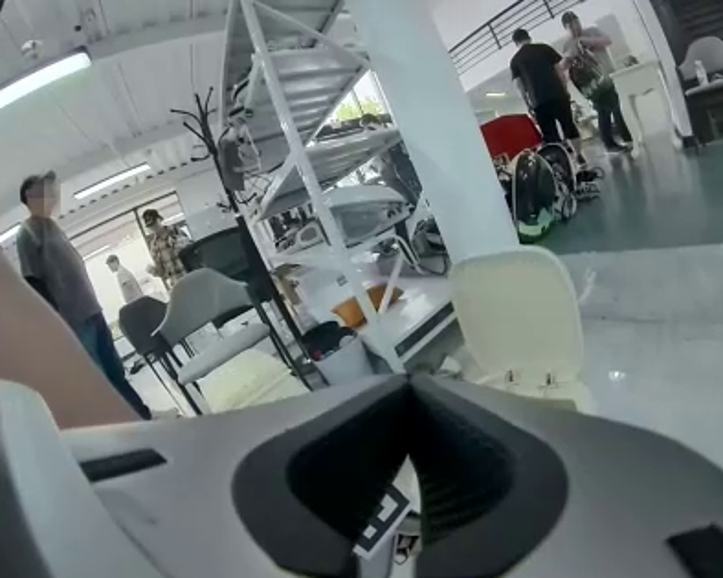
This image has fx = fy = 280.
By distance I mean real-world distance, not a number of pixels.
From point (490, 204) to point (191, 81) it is 3.20 m.
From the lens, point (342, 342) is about 1.21 m away.
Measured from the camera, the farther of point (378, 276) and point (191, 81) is point (191, 81).
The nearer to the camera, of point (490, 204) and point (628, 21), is point (490, 204).
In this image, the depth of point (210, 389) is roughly 0.88 m.
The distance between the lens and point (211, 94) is 2.68 m.
